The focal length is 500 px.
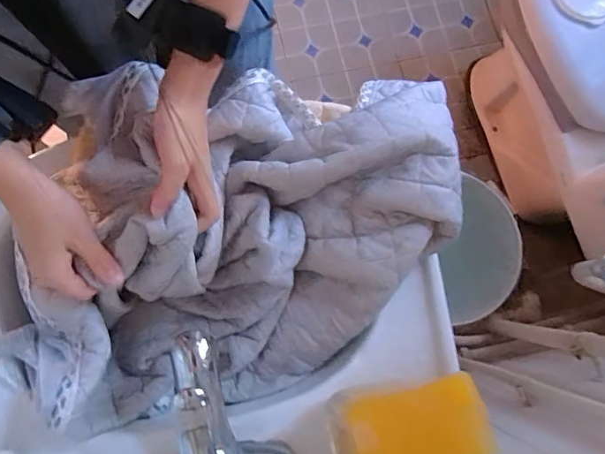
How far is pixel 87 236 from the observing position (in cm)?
40.3

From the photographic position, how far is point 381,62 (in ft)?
4.420

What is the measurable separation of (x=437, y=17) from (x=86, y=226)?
4.255ft

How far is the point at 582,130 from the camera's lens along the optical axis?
93.6 centimetres

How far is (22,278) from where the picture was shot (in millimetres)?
469

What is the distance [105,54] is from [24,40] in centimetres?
8.6

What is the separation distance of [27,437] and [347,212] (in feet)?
1.152

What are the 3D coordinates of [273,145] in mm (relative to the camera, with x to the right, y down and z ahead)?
(-29, -79, 469)

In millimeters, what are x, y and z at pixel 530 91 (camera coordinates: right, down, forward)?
(445, -271, 999)

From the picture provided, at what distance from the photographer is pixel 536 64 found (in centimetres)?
94.9

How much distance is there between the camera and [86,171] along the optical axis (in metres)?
0.415

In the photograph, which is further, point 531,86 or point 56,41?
point 531,86

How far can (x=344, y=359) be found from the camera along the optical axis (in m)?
0.501

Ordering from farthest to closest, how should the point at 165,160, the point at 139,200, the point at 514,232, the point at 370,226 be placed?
the point at 514,232, the point at 370,226, the point at 139,200, the point at 165,160

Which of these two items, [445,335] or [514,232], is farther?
[514,232]

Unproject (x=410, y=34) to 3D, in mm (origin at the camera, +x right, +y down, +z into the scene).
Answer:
(301, -544, 1385)

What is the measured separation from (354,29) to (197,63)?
109.9cm

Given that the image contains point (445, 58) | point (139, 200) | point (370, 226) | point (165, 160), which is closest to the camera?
point (165, 160)

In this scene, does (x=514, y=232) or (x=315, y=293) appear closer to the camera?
(x=315, y=293)

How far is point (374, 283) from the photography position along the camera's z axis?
18.40 inches

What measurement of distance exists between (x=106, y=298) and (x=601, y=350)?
0.602 metres

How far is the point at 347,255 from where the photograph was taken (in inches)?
18.32

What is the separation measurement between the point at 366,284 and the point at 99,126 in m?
0.287
